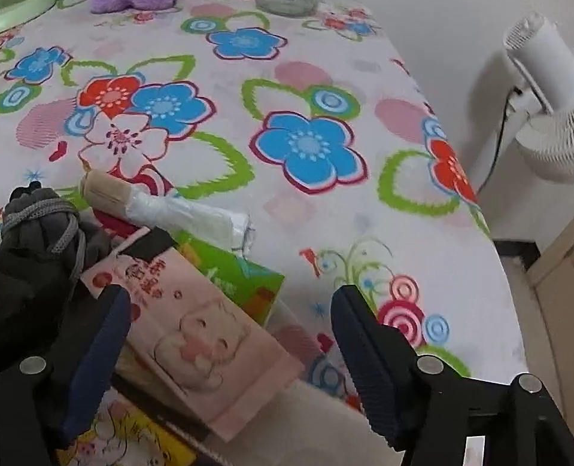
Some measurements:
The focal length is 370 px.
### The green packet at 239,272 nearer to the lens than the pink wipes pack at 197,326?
No

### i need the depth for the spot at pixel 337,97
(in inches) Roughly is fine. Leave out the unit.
12

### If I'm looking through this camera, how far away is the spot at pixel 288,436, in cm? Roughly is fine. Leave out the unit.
12

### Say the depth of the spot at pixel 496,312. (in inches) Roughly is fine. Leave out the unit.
7

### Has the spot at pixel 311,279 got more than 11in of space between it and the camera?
No

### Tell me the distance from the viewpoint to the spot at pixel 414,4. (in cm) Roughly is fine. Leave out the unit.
52

